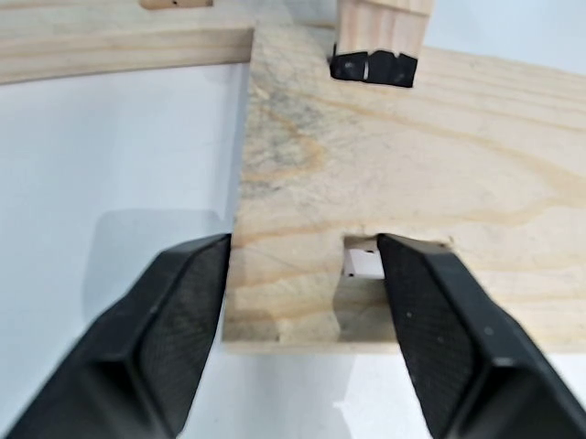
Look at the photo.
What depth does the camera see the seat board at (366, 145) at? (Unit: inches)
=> It's 4.6 inches away.
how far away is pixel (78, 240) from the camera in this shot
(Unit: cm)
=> It's roughly 11.7 centimeters from the lens.
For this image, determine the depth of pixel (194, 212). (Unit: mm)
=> I'd say 126 millimeters.
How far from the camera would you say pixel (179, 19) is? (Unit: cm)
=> Pixel (179, 19) sits about 14.3 centimeters away.
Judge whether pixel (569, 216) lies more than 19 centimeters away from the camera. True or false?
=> false
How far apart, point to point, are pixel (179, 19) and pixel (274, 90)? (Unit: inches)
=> Around 2.8 inches, point to point.
